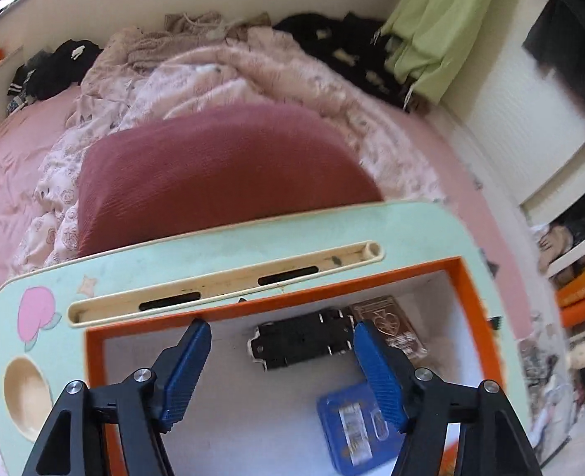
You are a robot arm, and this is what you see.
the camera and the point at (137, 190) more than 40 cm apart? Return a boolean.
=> false
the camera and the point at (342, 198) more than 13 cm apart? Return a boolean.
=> true
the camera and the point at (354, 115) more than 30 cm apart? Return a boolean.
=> true
